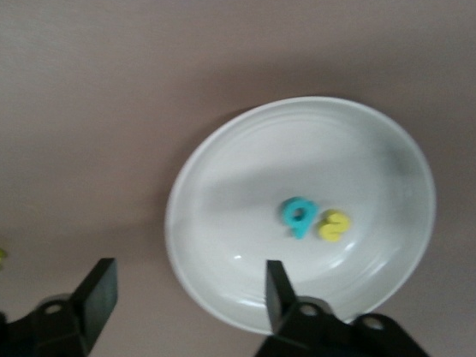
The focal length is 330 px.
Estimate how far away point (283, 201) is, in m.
0.261
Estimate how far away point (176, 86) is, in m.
0.237
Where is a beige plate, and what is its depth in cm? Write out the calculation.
Position in the image: (222, 195)
Endpoints: (165, 236), (434, 189)
Size in the image = √((434 − 165)² + (236 − 189)²) = 273 px
True size ≈ 19.9 cm
Depth = focal length × true size / size in the image = 330 × 19.9 / 273 = 24.1 cm
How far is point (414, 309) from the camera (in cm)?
30.5
